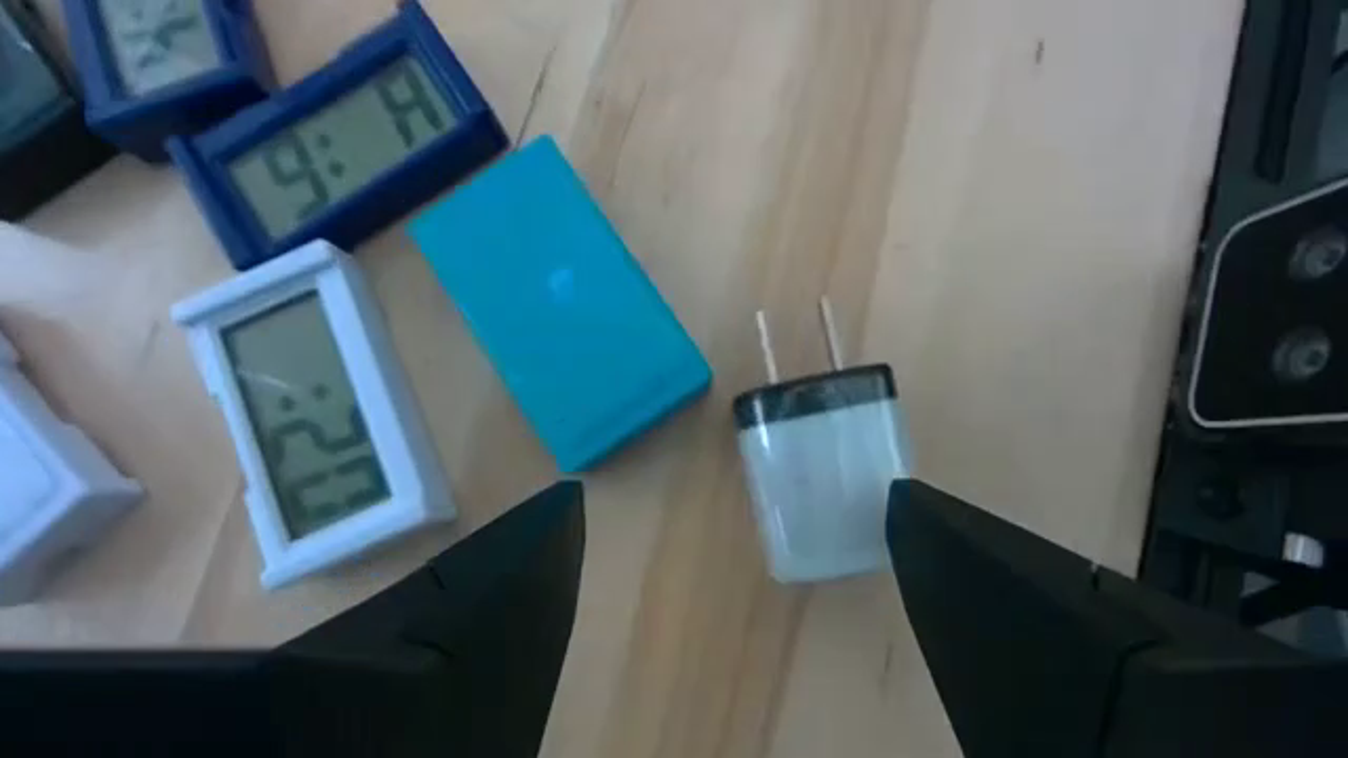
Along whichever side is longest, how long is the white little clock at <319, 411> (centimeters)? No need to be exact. approx. 6 cm
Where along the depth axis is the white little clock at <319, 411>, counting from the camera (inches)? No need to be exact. approx. 5 in
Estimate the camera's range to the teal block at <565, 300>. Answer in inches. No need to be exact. approx. 5 in
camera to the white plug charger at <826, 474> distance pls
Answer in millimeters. approx. 117 mm
